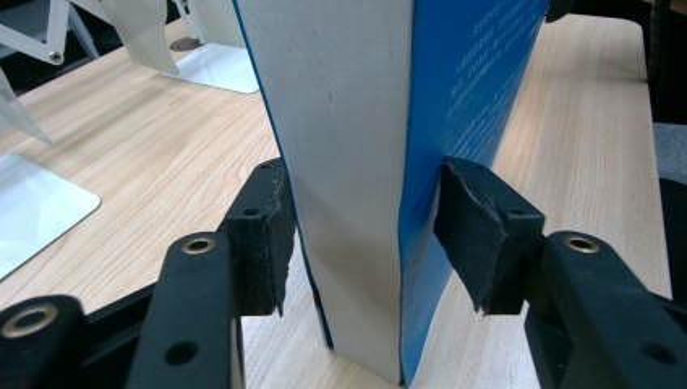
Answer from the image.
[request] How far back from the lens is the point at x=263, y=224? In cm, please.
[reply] 7.5 centimetres from the camera.
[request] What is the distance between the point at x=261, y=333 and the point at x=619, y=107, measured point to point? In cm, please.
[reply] That's roughly 34.7 centimetres.
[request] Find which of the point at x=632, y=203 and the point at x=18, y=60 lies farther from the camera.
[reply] My answer is the point at x=18, y=60.
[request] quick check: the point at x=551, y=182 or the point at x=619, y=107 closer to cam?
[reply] The point at x=551, y=182 is nearer the lens.
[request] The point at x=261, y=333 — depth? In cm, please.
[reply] About 18.8 centimetres.
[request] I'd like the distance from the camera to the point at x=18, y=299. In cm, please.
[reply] Looks like 21.0 centimetres.
